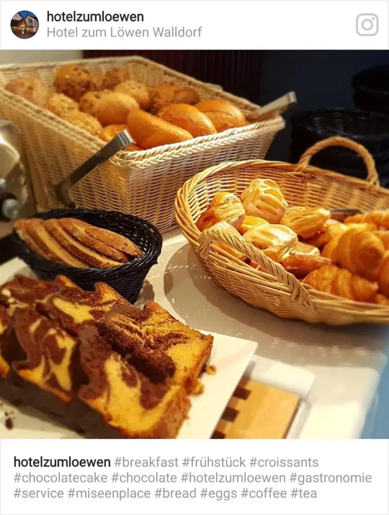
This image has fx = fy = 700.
Operator: Measure the metal tongs at pixel x=87, y=169 to the croissant at pixel x=341, y=283, straight line.
Robot: 16.8 inches
Operator: how far apart the woven basket handle at pixel x=255, y=256 and point x=376, y=412
Robot: 10.8 inches
Operator: Camera-to-croissant at pixel x=341, y=283 range?
Robot: 37.6 inches
